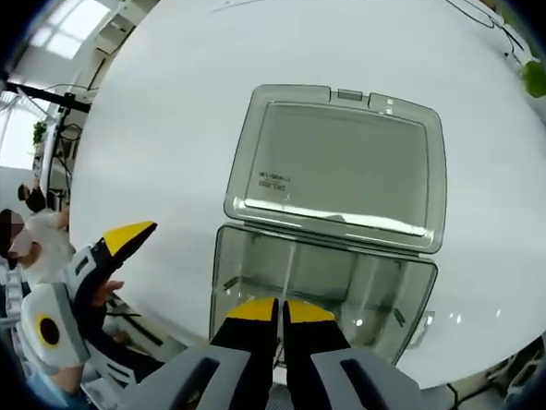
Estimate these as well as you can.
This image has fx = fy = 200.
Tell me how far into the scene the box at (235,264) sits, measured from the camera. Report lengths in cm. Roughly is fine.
about 16 centimetres
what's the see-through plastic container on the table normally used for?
it's used for storing and sorting small items.
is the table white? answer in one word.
yes
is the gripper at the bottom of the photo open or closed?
closed, or nearly so
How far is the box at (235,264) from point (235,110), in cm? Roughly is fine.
about 16 centimetres
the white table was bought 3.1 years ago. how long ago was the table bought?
3.1 years ago
